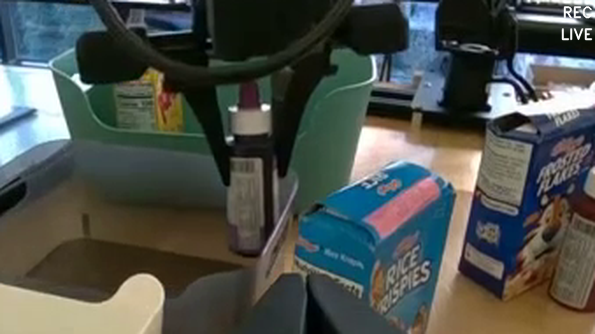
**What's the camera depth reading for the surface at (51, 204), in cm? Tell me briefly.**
41.5 cm, roughly.

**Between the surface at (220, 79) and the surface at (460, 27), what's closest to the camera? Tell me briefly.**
The surface at (220, 79), it seems.

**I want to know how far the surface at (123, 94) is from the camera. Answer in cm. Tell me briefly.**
That's 49.5 cm.

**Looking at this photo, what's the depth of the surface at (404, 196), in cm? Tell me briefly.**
About 25.4 cm.

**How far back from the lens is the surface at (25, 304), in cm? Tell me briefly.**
Estimated at 28.3 cm.

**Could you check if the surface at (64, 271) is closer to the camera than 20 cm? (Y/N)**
N

